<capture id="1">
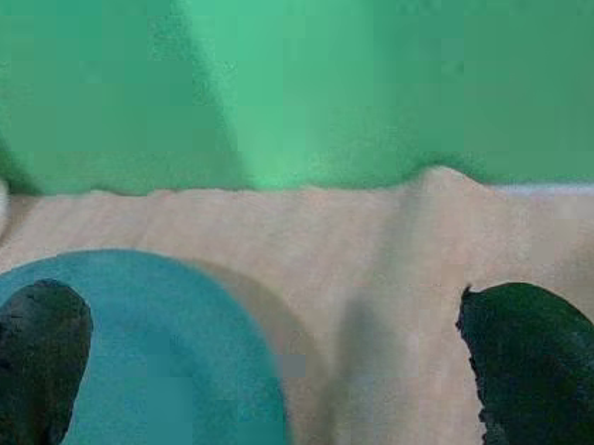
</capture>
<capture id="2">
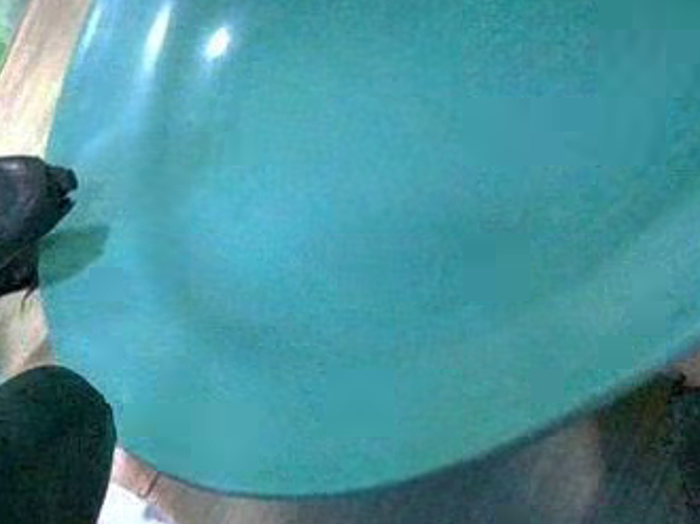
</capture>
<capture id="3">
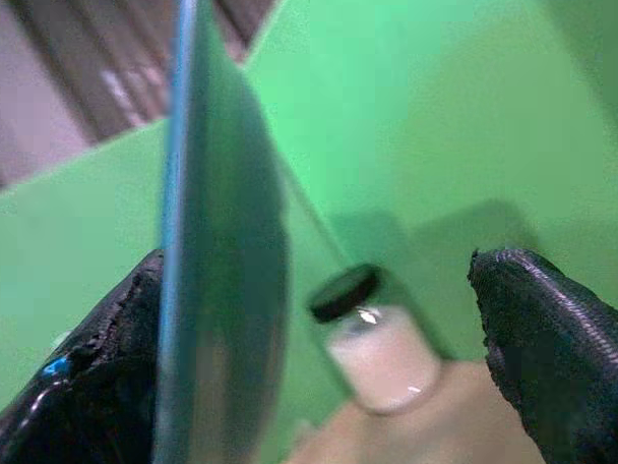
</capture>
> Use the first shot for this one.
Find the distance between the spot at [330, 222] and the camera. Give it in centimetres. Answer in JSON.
{"answer_cm": 27.6}
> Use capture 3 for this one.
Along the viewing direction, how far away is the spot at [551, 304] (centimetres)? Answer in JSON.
{"answer_cm": 7.2}
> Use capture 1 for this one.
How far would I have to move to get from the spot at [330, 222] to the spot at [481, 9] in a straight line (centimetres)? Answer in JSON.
{"answer_cm": 11.3}
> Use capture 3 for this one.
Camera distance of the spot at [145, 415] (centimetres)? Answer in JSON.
{"answer_cm": 6.6}
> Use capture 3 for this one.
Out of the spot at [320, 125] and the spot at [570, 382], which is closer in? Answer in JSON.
{"answer": "spot at [570, 382]"}
